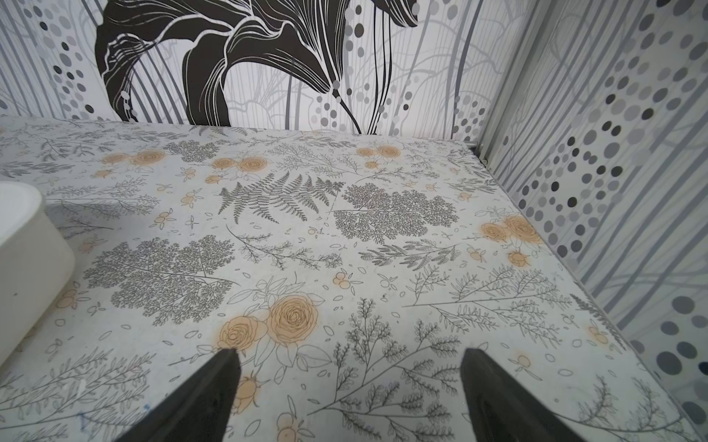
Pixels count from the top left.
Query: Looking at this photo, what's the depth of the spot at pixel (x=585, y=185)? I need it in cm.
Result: 30.6
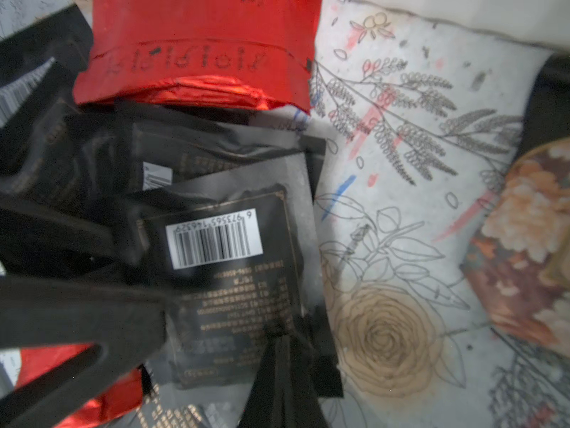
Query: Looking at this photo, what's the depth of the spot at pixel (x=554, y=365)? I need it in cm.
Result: 7.6
